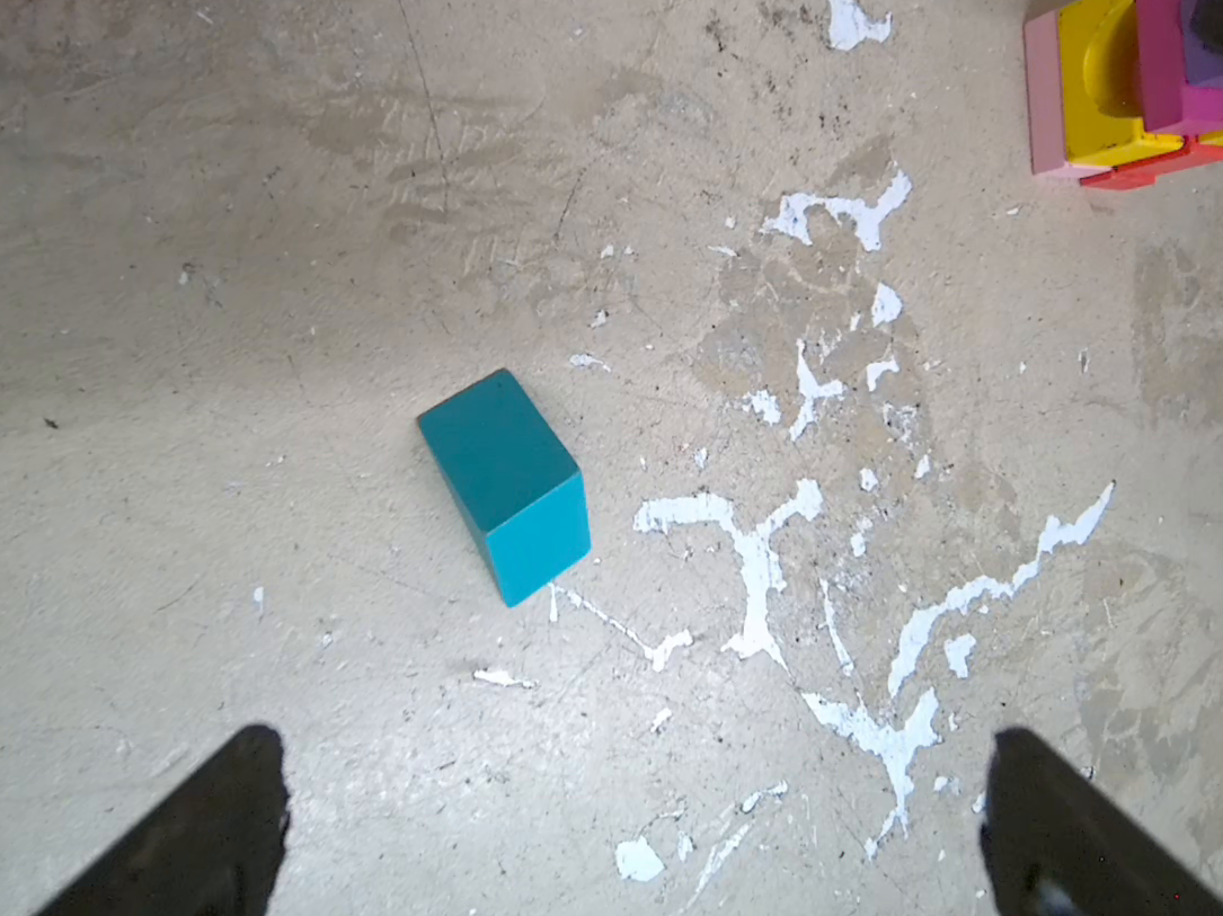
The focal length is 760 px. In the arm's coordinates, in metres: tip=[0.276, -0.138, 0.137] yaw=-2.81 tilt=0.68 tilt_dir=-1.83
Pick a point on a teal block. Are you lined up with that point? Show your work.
Teal block: pixel (507, 487)
Going straight down, the gripper lands at: (435, 581)
Error right in the picture: about 0.013 m
Error up in the picture: about 0.025 m
Picture right, in the arm's axes = (cos(yaw), sin(yaw)) = (cos(-2.81), sin(-2.81)) = (-0.946, -0.326)
Picture up, in the arm's axes = (-sin(yaw), cos(yaw)) = (0.326, -0.946)
Move = error right * picture right + error up * picture up = 0.013 * (-0.946, -0.326) + 0.025 * (0.326, -0.946) = (-0.004, -0.028) m
Goal = tip + move = (0.276, -0.138) + (-0.004, -0.028) = (0.272, -0.166) m
Length of the move = sqrt((-0.004)^2 + (-0.028)^2) = 0.028 m
Lined up (within 0.02 m)? 0.028 >= 0.02, so no
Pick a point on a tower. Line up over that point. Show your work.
Tower: pixel (1130, 79)
Going straight down, the gripper lands at: (435, 581)
Error right in the picture: about 0.245 m
Error up in the picture: about 0.160 m
Picture right, in the arm's axes = (cos(yaw), sin(yaw)) = (cos(-2.81), sin(-2.81)) = (-0.946, -0.326)
Picture up, in the arm's axes = (-sin(yaw), cos(yaw)) = (0.326, -0.946)
Move = error right * picture right + error up * picture up = 0.245 * (-0.946, -0.326) + 0.160 * (0.326, -0.946) = (-0.180, -0.231) m
Goal = tip + move = (0.276, -0.138) + (-0.180, -0.231) = (0.096, -0.369) m
Length of the move = sqrt((-0.180)^2 + (-0.231)^2) = 0.293 m
Lined up before moving (within 0.02 m)? 0.293 >= 0.02, so no
